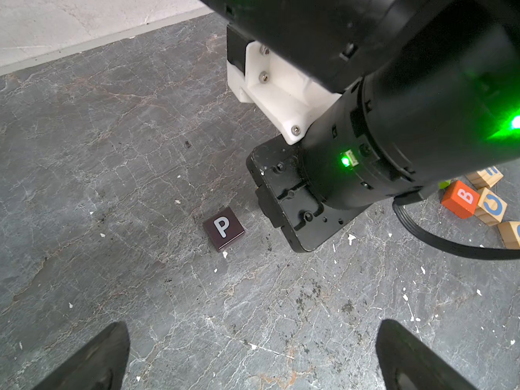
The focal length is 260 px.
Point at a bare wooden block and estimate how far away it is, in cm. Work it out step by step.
Location: (490, 211)
Edge pixels: (479, 218), (498, 196)
Apparent size = √((498 − 479)² + (218 − 196)²) = 29 px
Real size ≈ 3.4 cm
Distance from the camera = focal length × real size / apparent size = 260 × 3.4 / 29 = 30.5 cm
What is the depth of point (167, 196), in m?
0.261
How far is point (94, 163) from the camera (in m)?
0.262
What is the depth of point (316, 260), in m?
0.258
